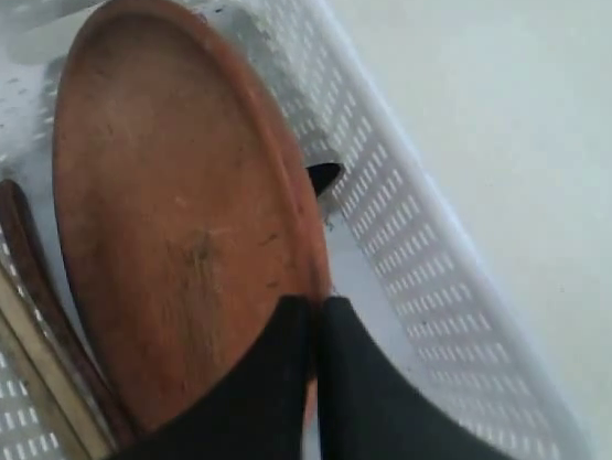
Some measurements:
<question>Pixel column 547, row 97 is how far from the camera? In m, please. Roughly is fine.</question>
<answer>0.27</answer>
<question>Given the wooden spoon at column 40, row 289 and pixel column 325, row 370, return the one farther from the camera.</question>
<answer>wooden spoon at column 40, row 289</answer>
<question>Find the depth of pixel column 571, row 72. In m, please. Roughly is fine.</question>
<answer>0.28</answer>
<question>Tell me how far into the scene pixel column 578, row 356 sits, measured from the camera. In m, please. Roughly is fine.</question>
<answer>0.24</answer>
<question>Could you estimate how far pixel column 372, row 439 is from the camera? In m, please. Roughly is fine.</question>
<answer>0.07</answer>
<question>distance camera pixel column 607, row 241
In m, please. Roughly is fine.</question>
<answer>0.25</answer>
